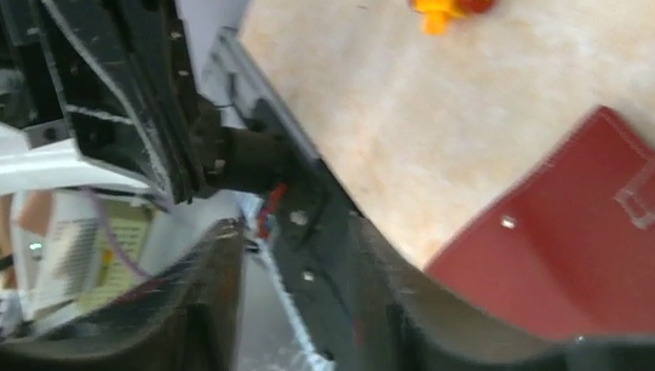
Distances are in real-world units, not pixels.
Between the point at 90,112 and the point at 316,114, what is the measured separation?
1.014ft

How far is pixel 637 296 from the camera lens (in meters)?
0.242

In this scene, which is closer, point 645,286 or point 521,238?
point 645,286

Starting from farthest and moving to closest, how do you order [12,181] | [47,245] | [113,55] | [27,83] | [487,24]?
[47,245] > [12,181] > [487,24] > [27,83] > [113,55]

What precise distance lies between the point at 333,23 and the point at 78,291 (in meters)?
0.692

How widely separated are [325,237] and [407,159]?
0.112m

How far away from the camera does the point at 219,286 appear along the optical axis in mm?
105

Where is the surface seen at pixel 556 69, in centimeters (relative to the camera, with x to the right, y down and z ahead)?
(12.9, -6.5, 29.5)

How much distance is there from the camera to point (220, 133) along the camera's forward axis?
481 millimetres

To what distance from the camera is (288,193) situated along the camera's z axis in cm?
51.3

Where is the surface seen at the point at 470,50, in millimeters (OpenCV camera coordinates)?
(96, -91, 351)

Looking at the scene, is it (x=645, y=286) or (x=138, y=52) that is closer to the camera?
(x=138, y=52)

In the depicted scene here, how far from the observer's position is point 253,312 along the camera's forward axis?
1.795ft

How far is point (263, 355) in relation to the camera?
0.517 meters

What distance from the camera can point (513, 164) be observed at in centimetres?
31.2

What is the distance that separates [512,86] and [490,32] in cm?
4.4

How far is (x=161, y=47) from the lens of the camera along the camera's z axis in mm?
193

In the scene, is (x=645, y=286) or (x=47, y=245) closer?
(x=645, y=286)

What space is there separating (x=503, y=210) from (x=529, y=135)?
46mm

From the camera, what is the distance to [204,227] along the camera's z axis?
2.291ft

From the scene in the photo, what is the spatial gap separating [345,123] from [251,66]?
226 millimetres

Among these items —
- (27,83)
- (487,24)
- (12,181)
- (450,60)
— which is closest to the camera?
(27,83)

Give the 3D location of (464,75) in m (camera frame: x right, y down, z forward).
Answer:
(0.092, -0.074, 0.352)
